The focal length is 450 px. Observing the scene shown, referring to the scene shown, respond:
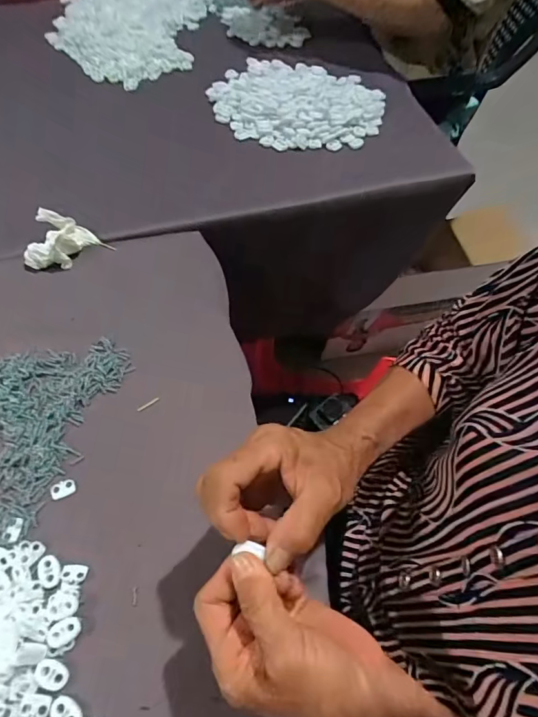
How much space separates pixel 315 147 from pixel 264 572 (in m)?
0.581

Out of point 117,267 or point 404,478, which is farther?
point 117,267

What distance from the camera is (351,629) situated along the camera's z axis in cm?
26.0

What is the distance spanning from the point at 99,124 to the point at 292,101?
0.370 metres

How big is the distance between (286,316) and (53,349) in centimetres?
44.7

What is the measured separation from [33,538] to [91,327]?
19.9cm

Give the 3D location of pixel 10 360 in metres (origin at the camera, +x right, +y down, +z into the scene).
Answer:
(-0.244, 0.001, 0.421)

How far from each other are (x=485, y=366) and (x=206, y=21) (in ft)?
2.624

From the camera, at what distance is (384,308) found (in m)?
0.911

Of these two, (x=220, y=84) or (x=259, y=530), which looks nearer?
(x=259, y=530)

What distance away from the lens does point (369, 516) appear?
1.395ft

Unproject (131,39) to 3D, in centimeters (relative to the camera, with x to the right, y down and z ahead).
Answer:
(-22.1, -51.3, 70.0)

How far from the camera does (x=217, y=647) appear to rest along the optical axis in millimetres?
244

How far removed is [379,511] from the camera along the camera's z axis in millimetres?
421

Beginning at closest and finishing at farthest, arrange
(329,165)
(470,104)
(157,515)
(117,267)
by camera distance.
(157,515)
(117,267)
(329,165)
(470,104)

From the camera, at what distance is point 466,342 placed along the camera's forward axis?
381 millimetres

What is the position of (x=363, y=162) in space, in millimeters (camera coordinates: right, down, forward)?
(144, -299, 677)

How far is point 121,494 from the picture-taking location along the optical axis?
0.387 metres

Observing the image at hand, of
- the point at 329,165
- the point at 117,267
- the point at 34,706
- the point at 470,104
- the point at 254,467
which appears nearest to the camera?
the point at 254,467

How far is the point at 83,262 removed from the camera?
0.489m

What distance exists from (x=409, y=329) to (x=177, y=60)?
0.694 m

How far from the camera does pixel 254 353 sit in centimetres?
84.2

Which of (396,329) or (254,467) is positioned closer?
(254,467)
